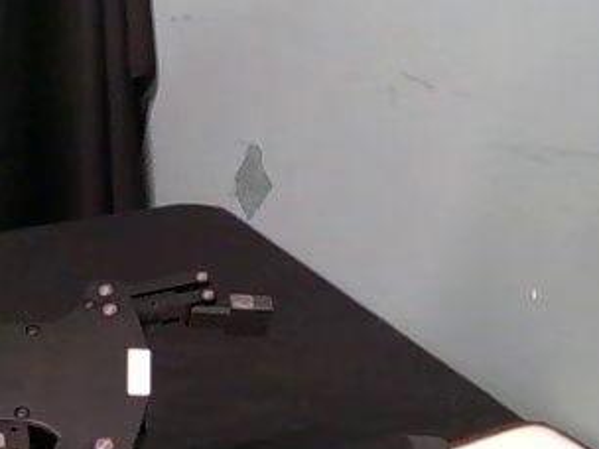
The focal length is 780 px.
Query: how about the point at (60,410), is it farther than 20 cm from the camera
Result: Yes.
Query: How far is the point at (42,318) from where the picture was taken?
Result: 56.9 cm.
Query: Distance from camera: which is greater, the point at (176,286) or the point at (519,109)?
Result: The point at (519,109).
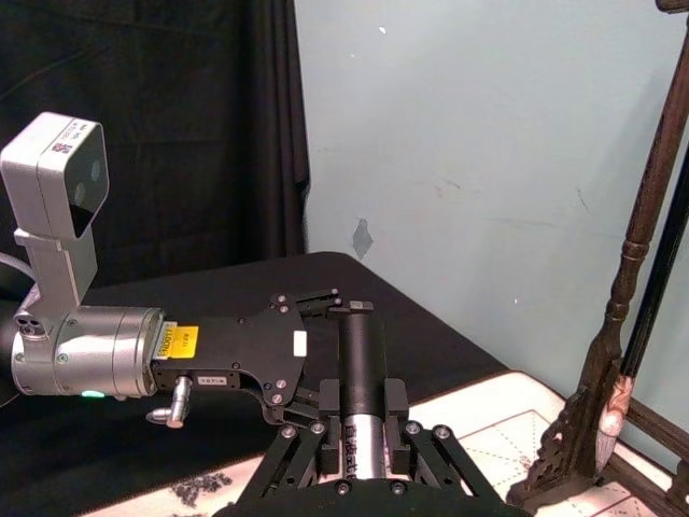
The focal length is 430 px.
Query: how about the point at (191,28), is it farther than 200 cm from the camera
Result: No.
Query: How far is the point at (508,143) from where the picture was taken?
Result: 45.1 cm.
Query: Distance from camera: which is greater, the point at (454,26) or the point at (445,296)?
Result: The point at (445,296).
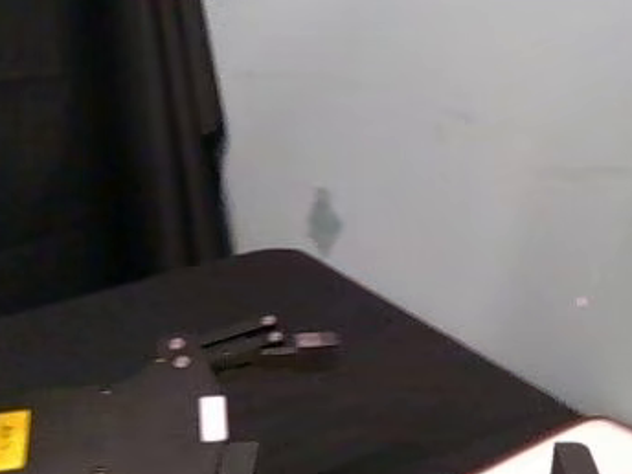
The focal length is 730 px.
Query: how about the point at (177,158), is it farther than 190 cm from the camera
Result: No.
Query: How far is the point at (364,26) from where the picture was taken?
Result: 62.1 cm.
Query: Distance from camera: which is greater, the point at (157,100) or the point at (416,445)?
Result: The point at (157,100).
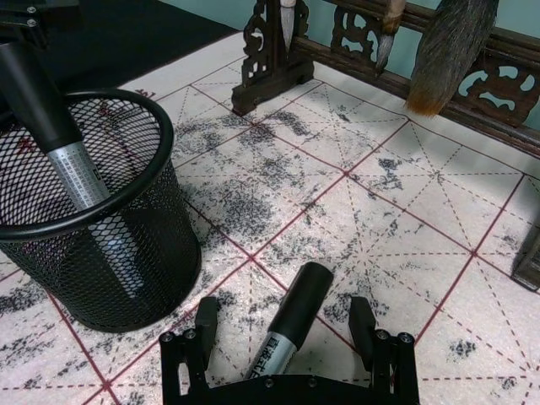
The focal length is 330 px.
Query: how about the point at (154,332), is it farther than 30 cm from the camera
Result: No.
Query: How far is the point at (197,197) from where the picture was taken?
Result: 24.3 cm.
Query: Distance from camera: which is greater, the point at (253,162) or the point at (201,70)?
Result: The point at (201,70).
